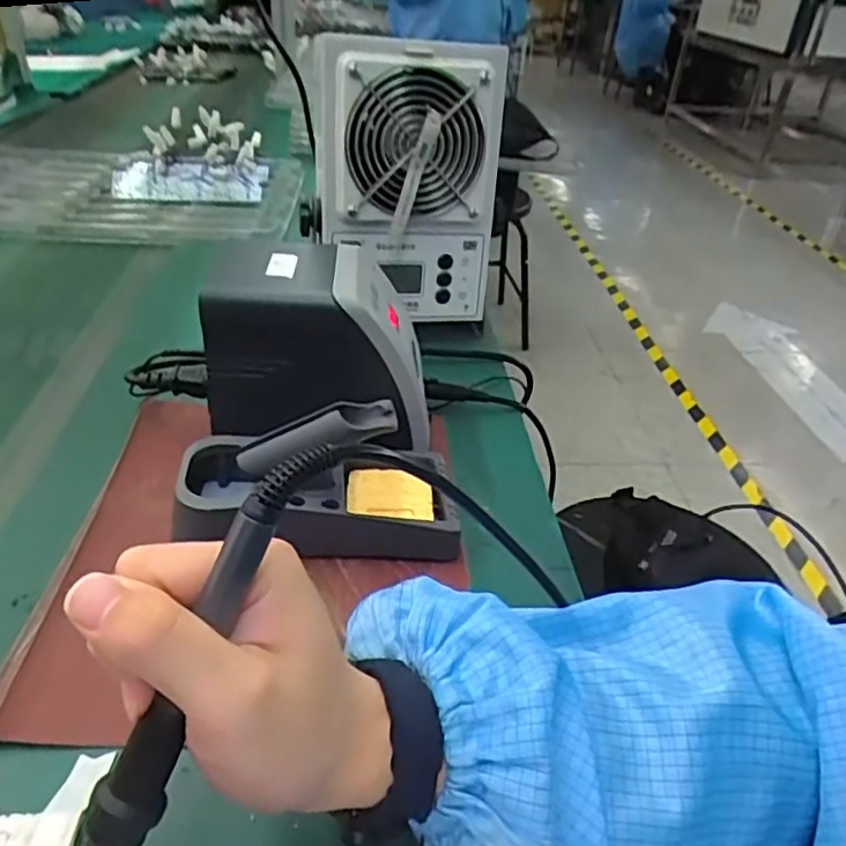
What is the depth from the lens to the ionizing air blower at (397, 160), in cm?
61.0
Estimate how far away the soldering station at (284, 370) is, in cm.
45.4
